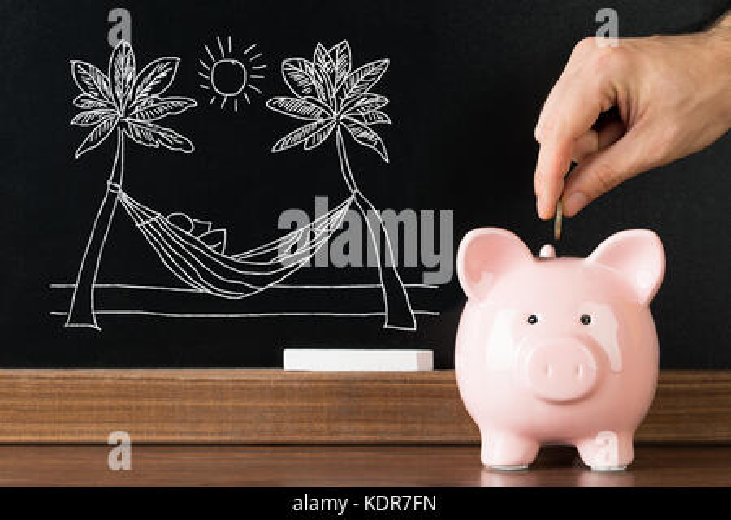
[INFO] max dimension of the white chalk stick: 3.3 in
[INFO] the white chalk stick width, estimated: 0.4 in
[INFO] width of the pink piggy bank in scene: 4.0 in
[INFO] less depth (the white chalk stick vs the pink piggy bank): the pink piggy bank
